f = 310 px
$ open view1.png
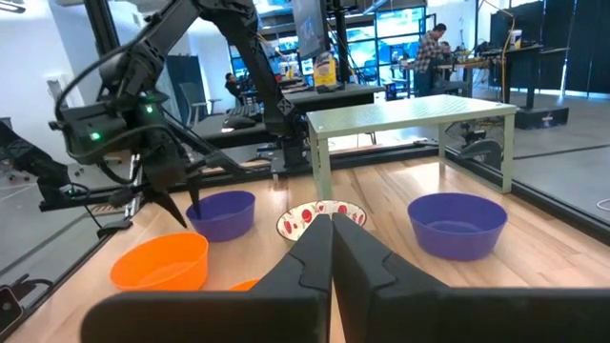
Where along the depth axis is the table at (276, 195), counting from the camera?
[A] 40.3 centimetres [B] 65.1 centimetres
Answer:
B
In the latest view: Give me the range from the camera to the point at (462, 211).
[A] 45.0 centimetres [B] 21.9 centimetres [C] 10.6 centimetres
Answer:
A
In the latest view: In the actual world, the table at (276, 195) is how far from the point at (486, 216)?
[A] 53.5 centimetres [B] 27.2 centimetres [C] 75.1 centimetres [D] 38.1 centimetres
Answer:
D
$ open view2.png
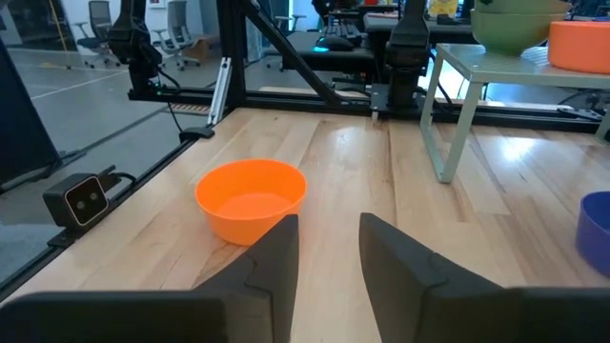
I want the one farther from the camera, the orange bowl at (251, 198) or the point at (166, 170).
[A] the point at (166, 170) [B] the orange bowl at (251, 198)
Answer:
A
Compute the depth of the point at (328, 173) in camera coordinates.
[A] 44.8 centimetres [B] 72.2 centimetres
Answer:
A
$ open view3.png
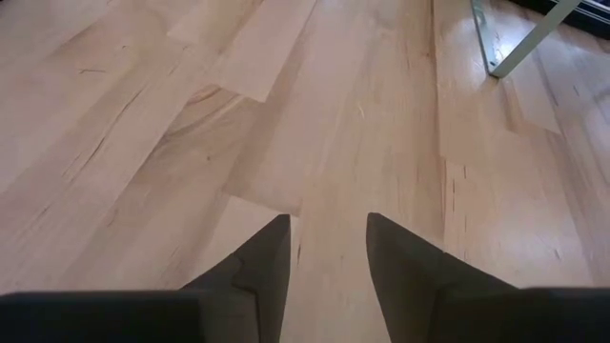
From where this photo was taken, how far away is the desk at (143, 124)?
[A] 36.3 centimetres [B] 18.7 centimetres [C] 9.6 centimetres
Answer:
B
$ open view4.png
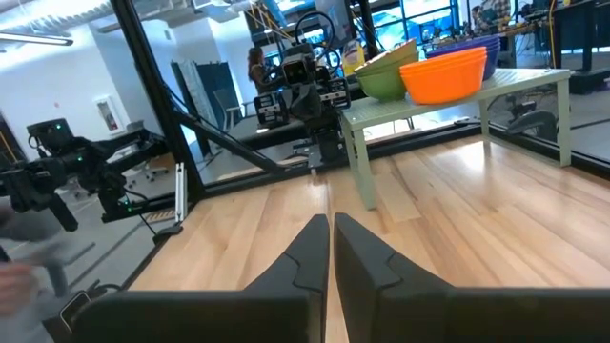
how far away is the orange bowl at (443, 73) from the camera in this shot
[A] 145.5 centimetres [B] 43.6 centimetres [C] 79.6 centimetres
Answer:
B
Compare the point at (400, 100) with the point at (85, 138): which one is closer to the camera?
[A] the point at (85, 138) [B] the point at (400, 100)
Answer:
B
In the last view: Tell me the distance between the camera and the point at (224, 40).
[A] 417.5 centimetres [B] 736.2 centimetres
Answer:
A
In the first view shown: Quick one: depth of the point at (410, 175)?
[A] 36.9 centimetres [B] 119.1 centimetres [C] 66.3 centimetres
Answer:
C
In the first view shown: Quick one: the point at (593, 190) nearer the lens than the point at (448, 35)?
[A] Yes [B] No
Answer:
A
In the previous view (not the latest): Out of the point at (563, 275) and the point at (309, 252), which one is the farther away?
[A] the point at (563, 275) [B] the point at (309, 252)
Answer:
A
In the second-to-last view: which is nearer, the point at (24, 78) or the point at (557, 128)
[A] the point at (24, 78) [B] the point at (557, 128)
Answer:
A
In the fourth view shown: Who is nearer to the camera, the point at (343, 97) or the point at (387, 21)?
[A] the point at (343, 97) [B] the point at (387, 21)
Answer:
A
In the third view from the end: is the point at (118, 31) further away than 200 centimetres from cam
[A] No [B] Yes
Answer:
A
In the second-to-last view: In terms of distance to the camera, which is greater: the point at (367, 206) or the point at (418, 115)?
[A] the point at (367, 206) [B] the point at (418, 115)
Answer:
B
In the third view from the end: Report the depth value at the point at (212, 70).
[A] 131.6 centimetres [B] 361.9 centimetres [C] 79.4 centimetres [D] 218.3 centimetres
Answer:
B
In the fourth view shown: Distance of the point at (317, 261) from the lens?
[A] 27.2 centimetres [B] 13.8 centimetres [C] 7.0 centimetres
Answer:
C
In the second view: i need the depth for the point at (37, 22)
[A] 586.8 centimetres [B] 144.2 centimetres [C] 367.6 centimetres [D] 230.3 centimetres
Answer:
C
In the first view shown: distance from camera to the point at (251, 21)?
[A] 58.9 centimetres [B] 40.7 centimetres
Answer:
A
